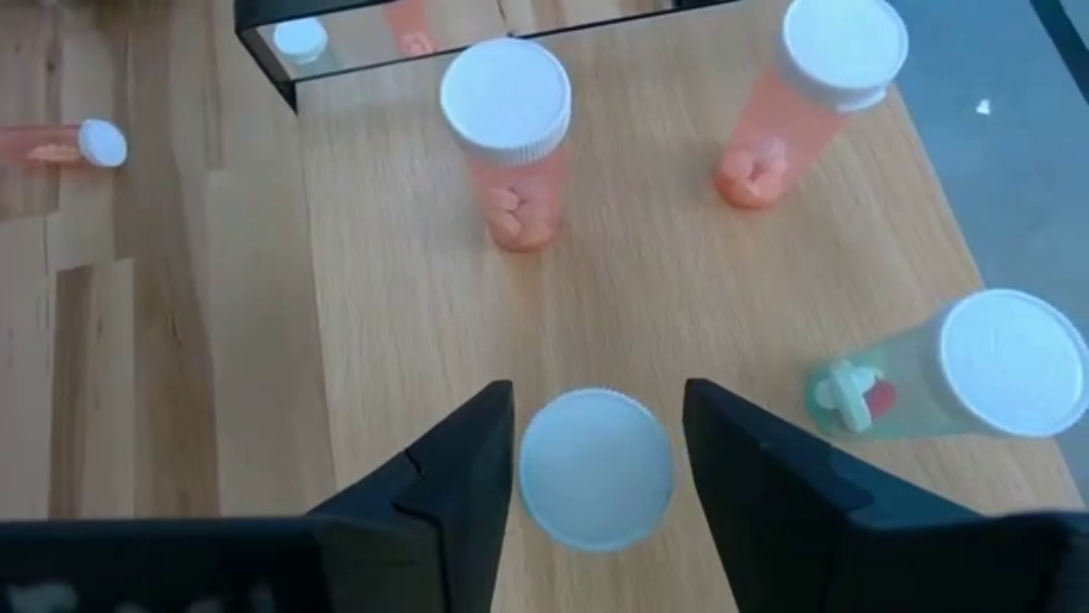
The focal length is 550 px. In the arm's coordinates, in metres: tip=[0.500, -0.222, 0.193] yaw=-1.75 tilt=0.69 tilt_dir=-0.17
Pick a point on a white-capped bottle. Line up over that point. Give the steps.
White-capped bottle: at (594, 472)
Going straight down, the gripper lands at: (608, 400)
Error right in the image: about -0.004 m
Error up in the image: about -0.014 m
Image right, in the arm's axes = (cos(yaw), sin(yaw)) = (cos(-1.75), sin(-1.75)) = (-0.178, -0.984)
Image up, in the arm's axes = (-sin(yaw), cos(yaw)) = (0.984, -0.178)
Move = error right * image right + error up * image up = -0.004 * (-0.178, -0.984) + (-0.014) * (0.984, -0.178) = (-0.013, 0.006) m
Goal = tip + move = (0.500, -0.222) + (-0.013, 0.006) = (0.487, -0.216) m
Distance to move = sqrt((-0.013)^2 + 0.006^2) = 0.014 m
Lined up before the move (within 0.02 m)? 0.014 < 0.02, so yes
